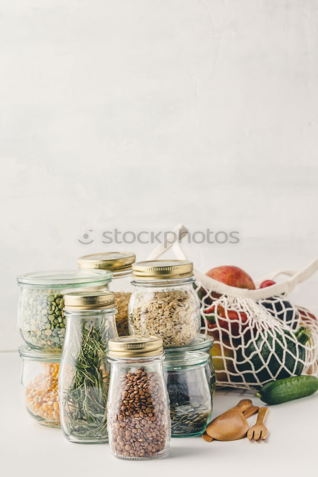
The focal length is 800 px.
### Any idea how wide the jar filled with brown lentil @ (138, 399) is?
Around 58 millimetres, I'd say.

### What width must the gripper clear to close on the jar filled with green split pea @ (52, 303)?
Best guess: 97 millimetres.

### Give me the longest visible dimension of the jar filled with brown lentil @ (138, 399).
Best guess, 121 millimetres.

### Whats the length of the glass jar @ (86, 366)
I'd say 155 millimetres.

